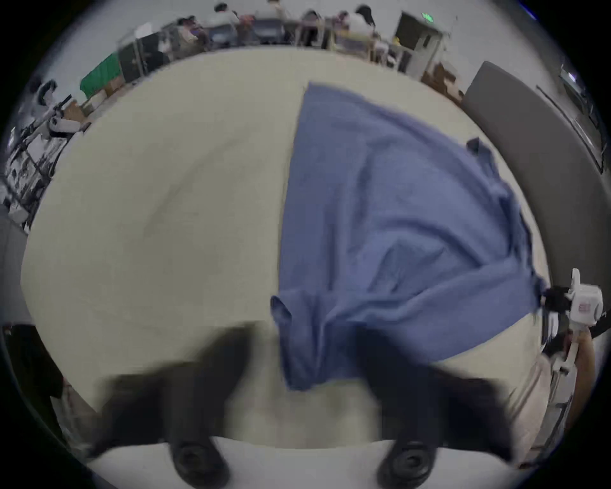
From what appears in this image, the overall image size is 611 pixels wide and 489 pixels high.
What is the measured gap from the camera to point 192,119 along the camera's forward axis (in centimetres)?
21.9

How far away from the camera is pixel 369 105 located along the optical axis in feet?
0.875

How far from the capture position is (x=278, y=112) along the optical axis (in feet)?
0.794

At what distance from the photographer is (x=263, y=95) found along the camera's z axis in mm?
259

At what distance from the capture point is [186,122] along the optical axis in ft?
0.710

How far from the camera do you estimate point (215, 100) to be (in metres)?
0.243

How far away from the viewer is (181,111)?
0.742 feet

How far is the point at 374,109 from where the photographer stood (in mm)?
264
